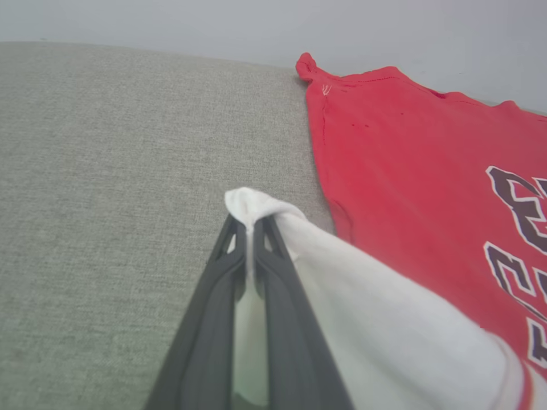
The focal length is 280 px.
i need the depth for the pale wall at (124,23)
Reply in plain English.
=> The pale wall at (124,23) sits about 42.7 cm away.
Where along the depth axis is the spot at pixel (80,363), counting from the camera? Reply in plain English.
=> Estimated at 10.5 cm.
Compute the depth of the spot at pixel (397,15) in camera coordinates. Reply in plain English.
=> That's 43.5 cm.
